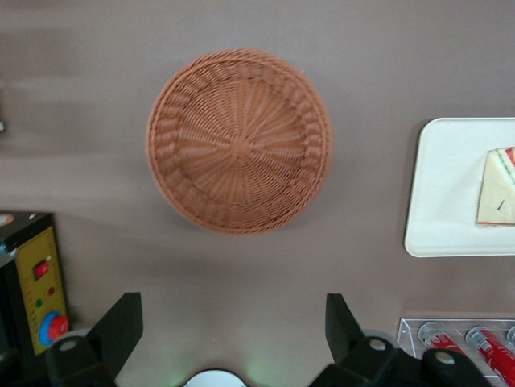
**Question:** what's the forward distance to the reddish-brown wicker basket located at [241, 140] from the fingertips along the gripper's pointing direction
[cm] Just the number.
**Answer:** 38

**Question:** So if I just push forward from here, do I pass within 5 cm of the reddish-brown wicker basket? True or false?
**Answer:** False

